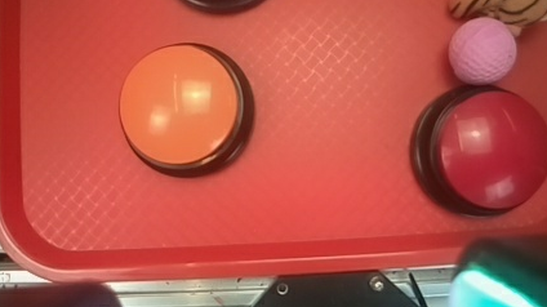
Prompt: Where, left or right, would the red button near (492, 146) be in a left-right mirrored copy of the picture?
Response: left

Prompt: Suppose a toy car drives from the orange button near (181, 106) straight to the photo's right side. Does it have to cross the middle of the photo?
Response: yes

